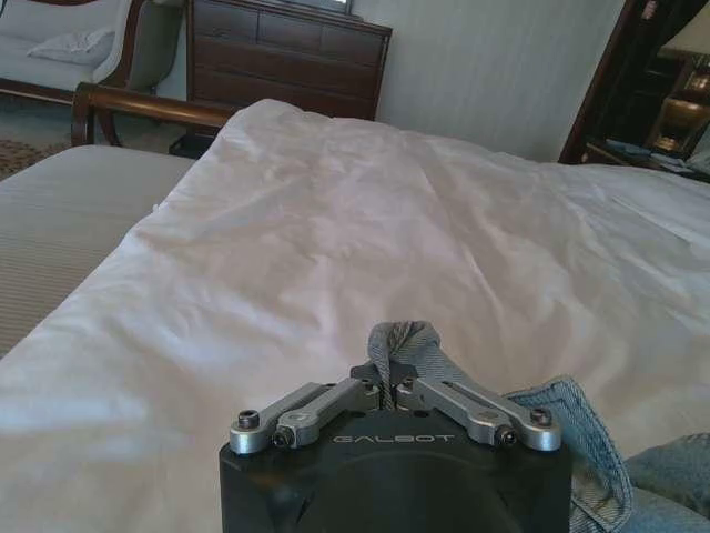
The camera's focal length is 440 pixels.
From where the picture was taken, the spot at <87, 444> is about 279 millimetres away.
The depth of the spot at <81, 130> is 1264 millimetres.
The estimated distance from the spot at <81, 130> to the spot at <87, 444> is 1281 millimetres.
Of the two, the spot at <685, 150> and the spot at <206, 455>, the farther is the spot at <685, 150>.
